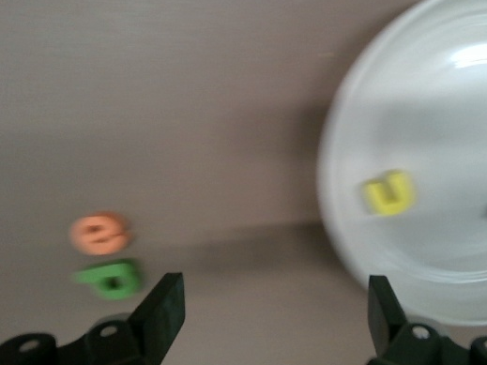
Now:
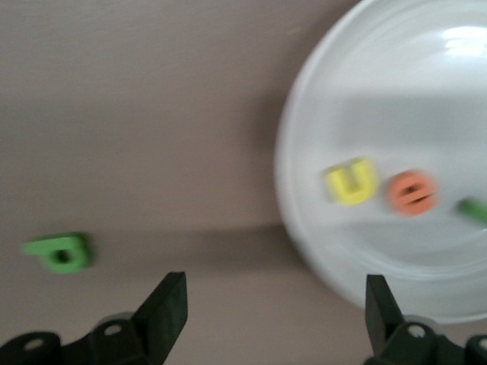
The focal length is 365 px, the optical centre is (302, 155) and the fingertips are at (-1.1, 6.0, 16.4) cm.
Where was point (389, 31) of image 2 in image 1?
[422, 46]
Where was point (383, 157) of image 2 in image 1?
[419, 165]
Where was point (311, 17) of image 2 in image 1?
[343, 39]
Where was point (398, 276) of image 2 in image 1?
[437, 281]
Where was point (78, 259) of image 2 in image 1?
[128, 285]
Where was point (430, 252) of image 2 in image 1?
[466, 256]
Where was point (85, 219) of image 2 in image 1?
[132, 243]
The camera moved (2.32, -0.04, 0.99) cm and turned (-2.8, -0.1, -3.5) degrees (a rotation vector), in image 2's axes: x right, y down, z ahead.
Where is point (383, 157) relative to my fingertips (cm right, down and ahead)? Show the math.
Match in image 1: (419, 165)
Lens distortion: small
Corrected for the turn = (419, 165) rotated by (2.8, 0.1, 3.5) degrees = (419, 154)
Parallax in x = 419 - 383 = 36 px
Pixels from centre = 419 - 302 = 117 px
Depth = (focal length * move right - pixels from centre * move ahead) / parallax = (365 * 2.32 - 117 * 0.99) / 36 = (846.8 - 115.83) / 36 = 730.97 / 36 = 20.3 cm
Right of the camera = (x - centre x) * depth / focal length = (383 - 302) * 20.3 / 365 = 4.5 cm
Down from the camera = (y - centre y) * depth / focal length = (157 - 155) * 20.3 / 365 = 0.1 cm
Offset = (right, down, depth) - fingertips = (4.5, 0.1, 20.3) - (-1.1, 6.0, 16.4) = (5.6, -5.9, 3.9) cm
Would the fingertips close on that exact spot? no
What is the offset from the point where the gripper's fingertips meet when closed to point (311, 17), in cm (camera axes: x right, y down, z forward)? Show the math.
Match in image 1: (343, 39)
Lens distortion: small
Corrected for the turn = (343, 39) rotated by (2.8, 0.1, 3.5) degrees = (352, 22)
Parallax in x = 352 - 311 = 41 px
Pixels from centre = 352 - 302 = 50 px
Depth = (focal length * move right - pixels from centre * move ahead) / parallax = (365 * 2.32 - 50 * 0.99) / 41 = (846.8 - 49.5) / 41 = 797.3 / 41 = 19.4 cm
Right of the camera = (x - centre x) * depth / focal length = (311 - 302) * 19.4 / 365 = 0.5 cm
Down from the camera = (y - centre y) * depth / focal length = (17 - 155) * 19.4 / 365 = -7.3 cm
Offset = (right, down, depth) - fingertips = (0.5, -7.3, 19.4) - (-1.1, 6.0, 16.4) = (1.6, -13.3, 3.0) cm
Would the fingertips close on that exact spot? no
